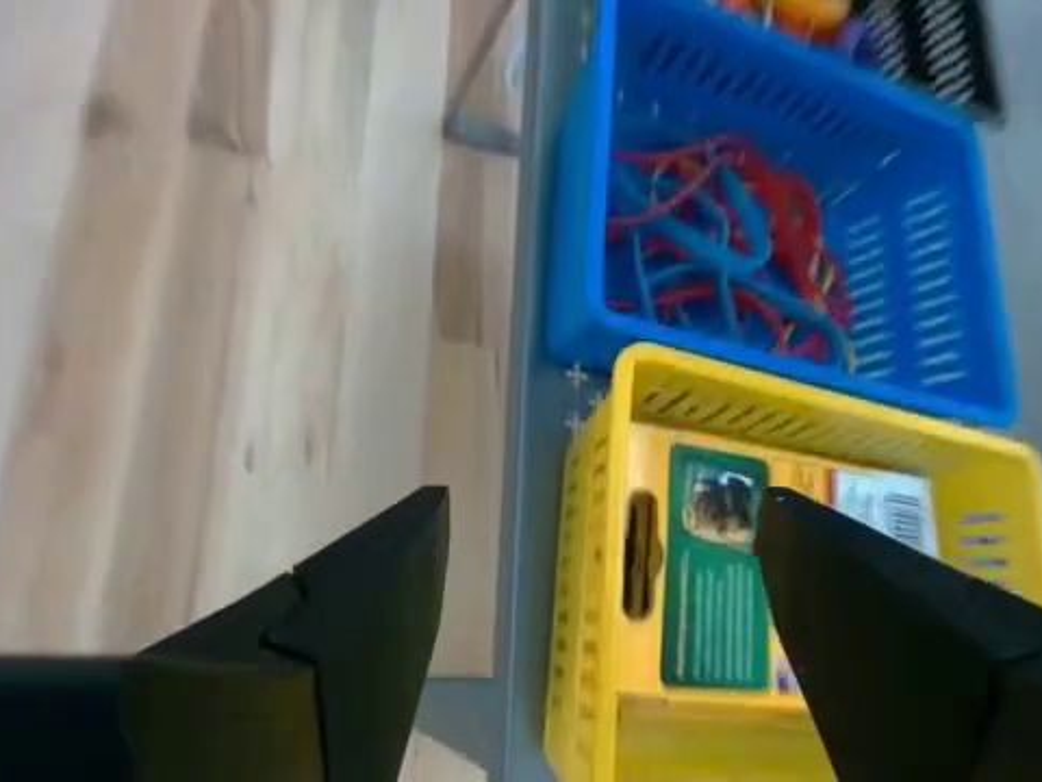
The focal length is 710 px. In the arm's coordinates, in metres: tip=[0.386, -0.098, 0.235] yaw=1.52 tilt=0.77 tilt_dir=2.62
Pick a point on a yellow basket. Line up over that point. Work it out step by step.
Yellow basket: pixel (602, 730)
Spot straight below the gripper: (343, 580)
Error right in the image ≈ 0.028 m
Error up in the image ≈ -0.040 m
Image right, in the arm's axes = (cos(yaw), sin(yaw)) = (cos(1.52), sin(1.52)) = (0.051, 0.999)
Image up, in the arm's axes = (-sin(yaw), cos(yaw)) = (-0.999, 0.051)
Move = error right · image right + error up · image up = 0.028 · (0.051, 0.999) + (-0.040) · (-0.999, 0.051) = (0.041, 0.026) m
Target = tip + move = (0.386, -0.098) + (0.041, 0.026) = (0.427, -0.072) m
Length of the move = √(0.041² + 0.026²) = 0.049 m
Lined up to begin with (within 0.02 m)? 0.049 ≥ 0.02, so no
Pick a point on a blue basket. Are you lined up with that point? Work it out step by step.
Blue basket: pixel (689, 68)
Spot straight below the gripper: (343, 580)
Error right in the image ≈ 0.067 m
Error up in the image ≈ 0.158 m
Image right, in the arm's axes = (cos(yaw), sin(yaw)) = (cos(1.52), sin(1.52)) = (0.051, 0.999)
Image up, in the arm's axes = (-sin(yaw), cos(yaw)) = (-0.999, 0.051)
Move = error right · image right + error up · image up = 0.067 · (0.051, 0.999) + 0.158 · (-0.999, 0.051) = (-0.154, 0.075) m
Target = tip + move = (0.386, -0.098) + (-0.154, 0.075) = (0.232, -0.023) m
Length of the move = √((-0.154)² + 0.075²) = 0.171 m
Lined up (within 0.02 m)? 0.171 ≥ 0.02, so no
